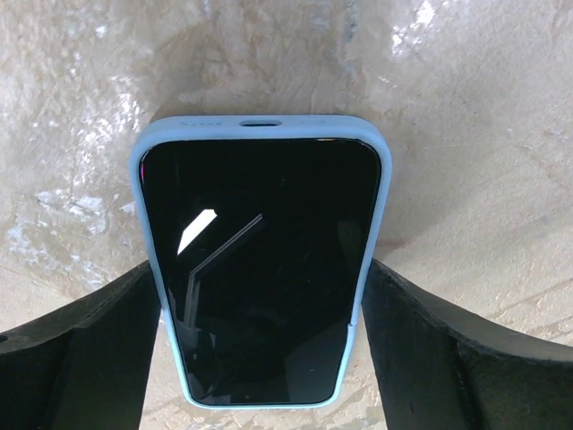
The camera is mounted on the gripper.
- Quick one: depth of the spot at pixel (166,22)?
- about 9.7 centimeters
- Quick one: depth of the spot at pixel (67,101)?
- about 10.7 centimeters
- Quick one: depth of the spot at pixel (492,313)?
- about 17.3 centimeters
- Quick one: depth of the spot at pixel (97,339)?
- about 8.6 centimeters
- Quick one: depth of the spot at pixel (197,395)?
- about 17.4 centimeters
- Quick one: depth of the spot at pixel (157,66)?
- about 10.3 centimeters
